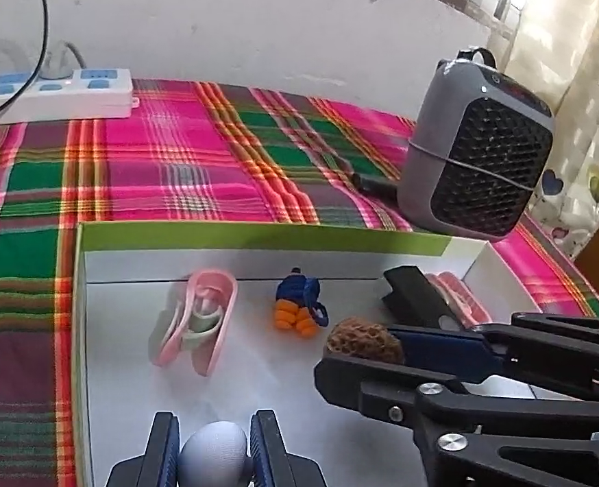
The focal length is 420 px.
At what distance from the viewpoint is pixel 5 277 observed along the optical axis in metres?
0.160

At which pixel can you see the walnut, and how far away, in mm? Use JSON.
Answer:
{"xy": [364, 339], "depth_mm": 151}

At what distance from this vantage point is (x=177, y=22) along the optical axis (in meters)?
0.454

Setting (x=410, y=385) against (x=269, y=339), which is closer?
(x=410, y=385)

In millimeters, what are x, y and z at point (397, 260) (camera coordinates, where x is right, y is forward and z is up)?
(56, 238, -9)

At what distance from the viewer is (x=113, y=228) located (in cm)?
16.2

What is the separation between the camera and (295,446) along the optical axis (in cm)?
14.6

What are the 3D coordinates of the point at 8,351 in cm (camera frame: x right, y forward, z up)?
(-11.4, 13.3, -4.0)

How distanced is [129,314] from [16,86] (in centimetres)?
26.0

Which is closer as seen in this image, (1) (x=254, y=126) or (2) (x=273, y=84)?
(1) (x=254, y=126)

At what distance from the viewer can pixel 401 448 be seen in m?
0.160

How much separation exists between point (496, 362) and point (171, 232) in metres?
0.141

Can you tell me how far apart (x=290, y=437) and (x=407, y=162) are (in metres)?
0.217

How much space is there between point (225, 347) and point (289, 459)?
0.286 feet

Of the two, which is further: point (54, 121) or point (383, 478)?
point (54, 121)

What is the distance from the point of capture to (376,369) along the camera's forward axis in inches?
5.20

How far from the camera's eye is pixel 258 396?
15.8 centimetres

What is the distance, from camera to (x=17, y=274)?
0.539 ft

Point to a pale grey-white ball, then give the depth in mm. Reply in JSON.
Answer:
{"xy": [212, 463], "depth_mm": 92}
